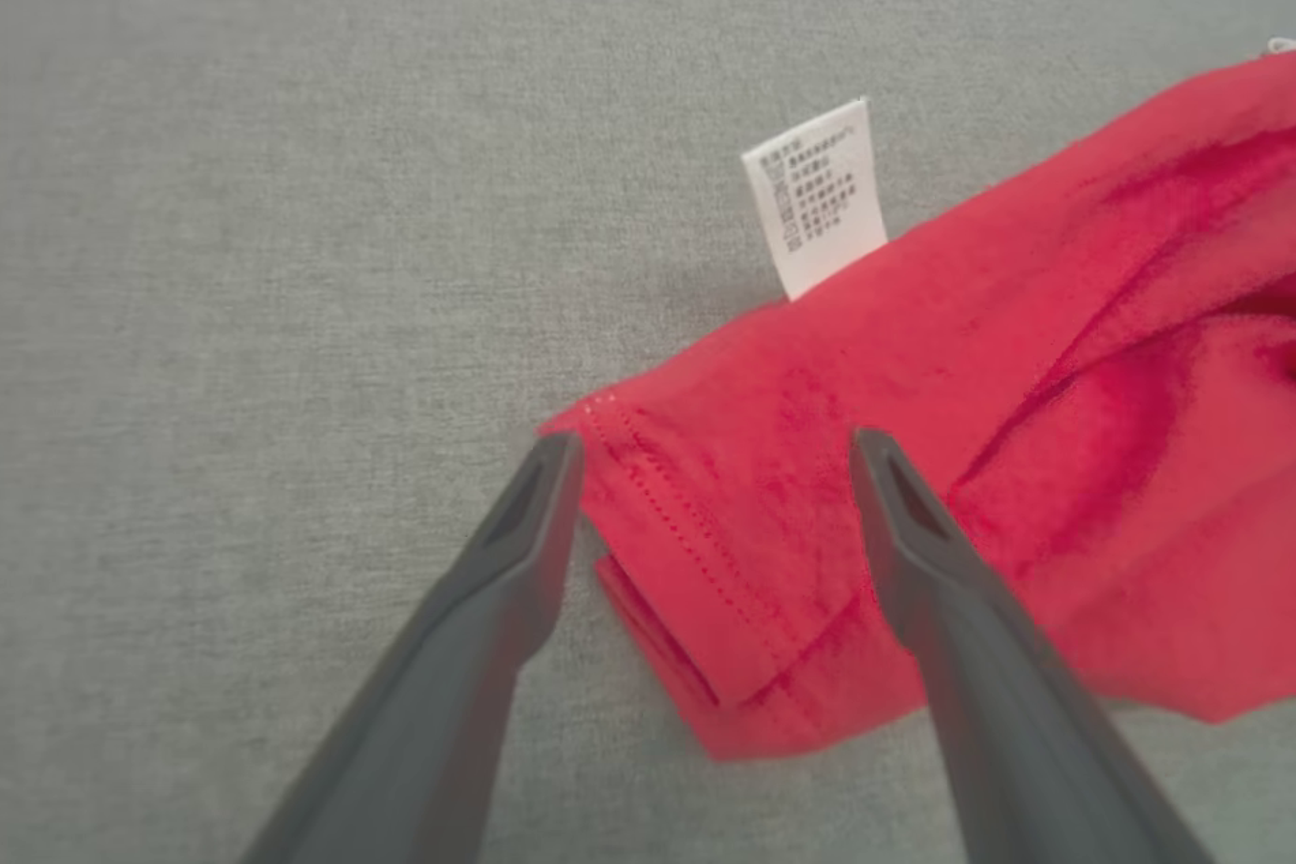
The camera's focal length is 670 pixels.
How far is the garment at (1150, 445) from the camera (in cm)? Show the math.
Physical size ≈ 12.3 cm
Endpoints: (1010, 180), (1284, 697)
Size in pixels = √((1284 - 1010)² + (697 - 180)²) = 585 px
Depth = focal length × physical size / size in pixels = 670 × 12.3 / 585 = 14.1 cm
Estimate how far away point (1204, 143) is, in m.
0.155
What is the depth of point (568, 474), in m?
0.095
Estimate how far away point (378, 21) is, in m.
0.189
